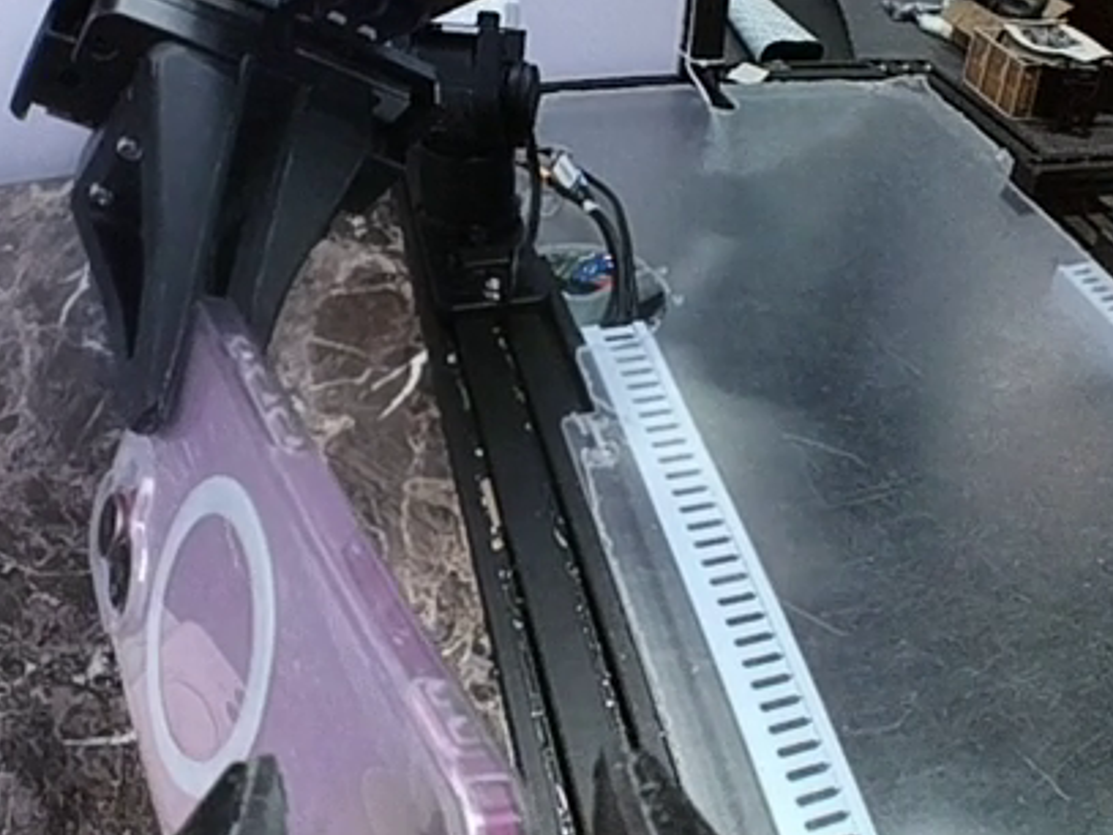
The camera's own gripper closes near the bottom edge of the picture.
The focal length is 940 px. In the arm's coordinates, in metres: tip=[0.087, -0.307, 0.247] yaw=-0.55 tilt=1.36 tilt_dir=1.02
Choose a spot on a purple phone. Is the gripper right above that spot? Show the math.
Purple phone: pixel (268, 639)
Spot straight below the gripper: (442, 798)
Error right in the picture ≈ -0.026 m
Error up in the picture ≈ 0.032 m
Picture right, in the arm's axes = (cos(yaw), sin(yaw)) = (cos(-0.55), sin(-0.55)) = (0.853, -0.523)
Picture up, in the arm's axes = (-sin(yaw), cos(yaw)) = (0.523, 0.853)
Move = error right × picture right + error up × picture up = -0.026 × (0.853, -0.523) + 0.032 × (0.523, 0.853) = (-0.005, 0.041) m
Goal = tip + move = (0.087, -0.307) + (-0.005, 0.041) = (0.082, -0.266) m
Distance to move = √((-0.005)² + 0.041²) = 0.041 m
Lined up (within 0.02 m)? 0.041 ≥ 0.02, so no
